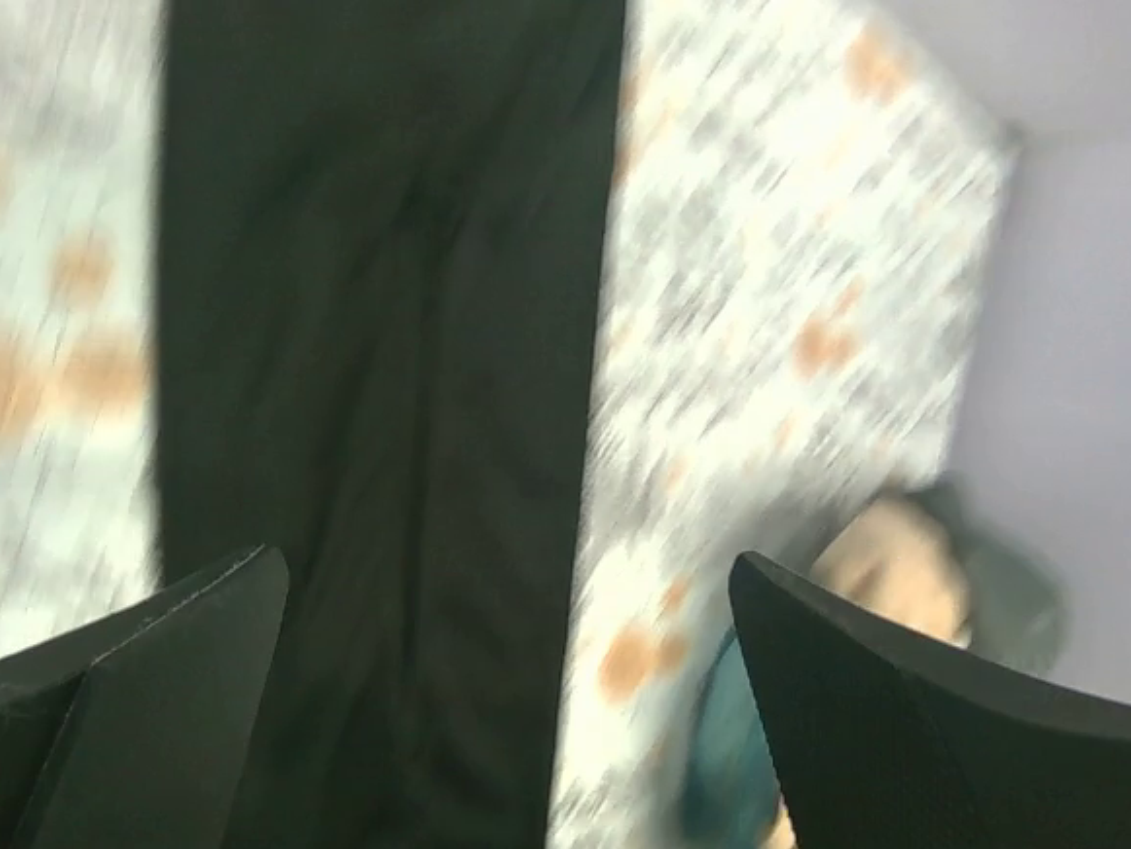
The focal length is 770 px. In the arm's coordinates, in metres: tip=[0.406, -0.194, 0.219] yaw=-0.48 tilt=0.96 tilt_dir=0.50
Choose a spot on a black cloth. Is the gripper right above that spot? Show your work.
Black cloth: pixel (388, 170)
Where the gripper would land: (196, 467)
Gap right in the image ≈ 0.085 m
Gap up in the image ≈ 0.127 m
Image right, in the arm's axes = (cos(yaw), sin(yaw)) = (cos(-0.48), sin(-0.48)) = (0.887, -0.462)
Image up, in the arm's axes = (-sin(yaw), cos(yaw)) = (0.462, 0.887)
Move = gap right · image right + gap up · image up = 0.085 · (0.887, -0.462) + 0.127 · (0.462, 0.887) = (0.134, 0.073) m
New position = tip + move = (0.406, -0.194) + (0.134, 0.073) = (0.540, -0.121) m
Distance to move = √(0.134² + 0.073²) = 0.153 m
Lined up (within 0.02 m)? 0.153 ≥ 0.02, so no
